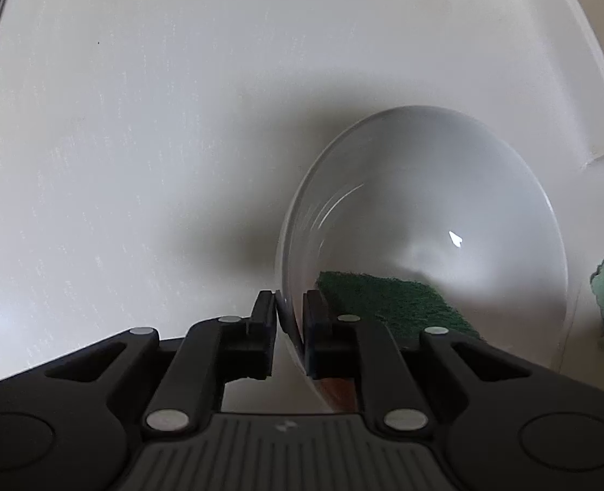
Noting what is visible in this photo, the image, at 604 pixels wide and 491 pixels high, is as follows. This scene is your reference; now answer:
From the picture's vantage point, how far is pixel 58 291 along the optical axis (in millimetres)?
190

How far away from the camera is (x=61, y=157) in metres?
0.199

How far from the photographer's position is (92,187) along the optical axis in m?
0.202

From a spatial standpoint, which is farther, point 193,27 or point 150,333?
point 193,27

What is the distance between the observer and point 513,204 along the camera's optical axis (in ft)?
0.606

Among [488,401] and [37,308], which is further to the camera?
[37,308]

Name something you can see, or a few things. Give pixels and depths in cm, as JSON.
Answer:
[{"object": "white counter", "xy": [153, 97], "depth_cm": 21.9}, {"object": "white bowl", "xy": [424, 206], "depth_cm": 20.1}]

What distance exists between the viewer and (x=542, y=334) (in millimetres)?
187

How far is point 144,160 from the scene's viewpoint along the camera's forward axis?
213mm

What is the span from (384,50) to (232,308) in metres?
0.212

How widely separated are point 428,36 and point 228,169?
204 mm

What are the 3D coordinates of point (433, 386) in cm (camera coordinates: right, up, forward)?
(2.8, -3.0, 7.9)

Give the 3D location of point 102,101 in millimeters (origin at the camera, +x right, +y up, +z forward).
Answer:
(-120, 84, 209)

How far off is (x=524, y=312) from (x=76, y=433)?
0.693 feet

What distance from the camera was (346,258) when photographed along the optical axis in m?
0.202

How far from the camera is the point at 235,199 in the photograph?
225mm

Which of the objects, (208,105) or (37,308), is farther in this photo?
(208,105)

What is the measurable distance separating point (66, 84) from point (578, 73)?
443 mm
